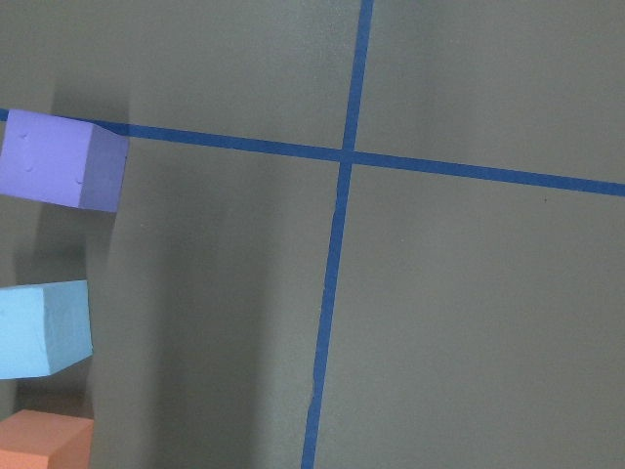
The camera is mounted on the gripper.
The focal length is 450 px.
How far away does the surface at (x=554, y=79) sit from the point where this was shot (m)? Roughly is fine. 0.36 m.
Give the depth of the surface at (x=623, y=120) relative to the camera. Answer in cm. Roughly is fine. 36 cm.
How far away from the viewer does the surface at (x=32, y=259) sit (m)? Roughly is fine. 0.37 m.
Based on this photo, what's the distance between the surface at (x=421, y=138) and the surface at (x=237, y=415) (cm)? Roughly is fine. 27 cm.
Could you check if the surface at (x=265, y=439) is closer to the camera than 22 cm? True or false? False.
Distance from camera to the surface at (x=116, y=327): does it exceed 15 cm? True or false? True.
